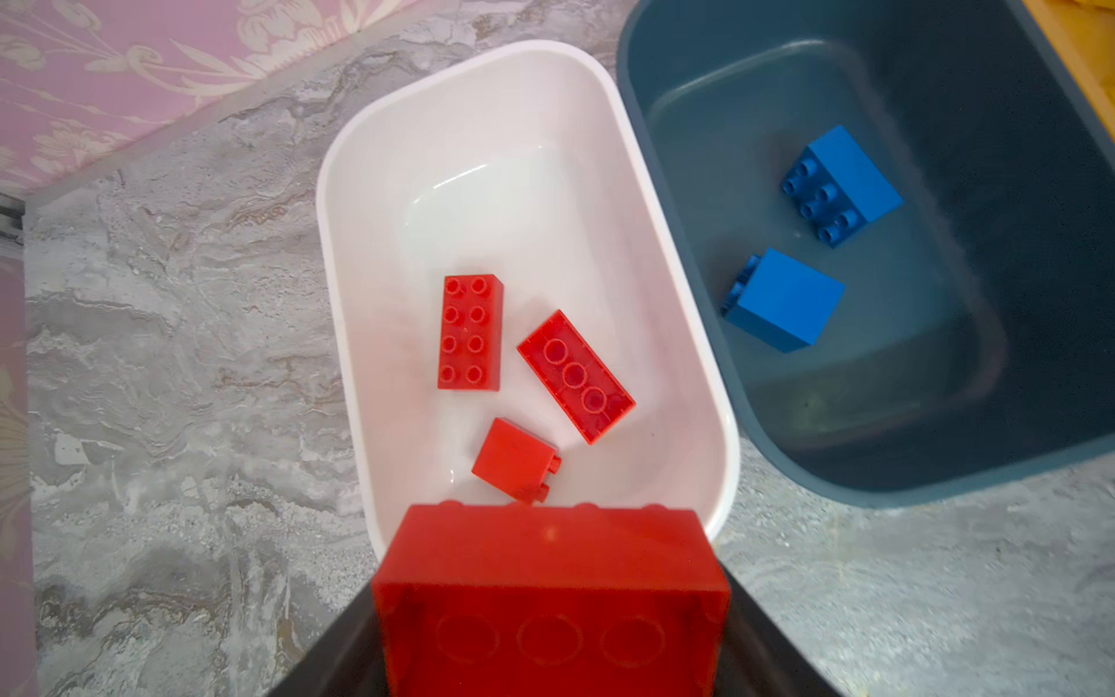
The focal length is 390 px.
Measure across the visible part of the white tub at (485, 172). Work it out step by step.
Physical size: about 16.4 cm
Edge pixels: (337, 333), (685, 279)
Apparent size = sqrt((685 - 337)^2 + (333 - 279)^2) = 352 px
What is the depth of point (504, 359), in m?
0.24
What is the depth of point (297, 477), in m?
0.25
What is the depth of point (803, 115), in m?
0.23
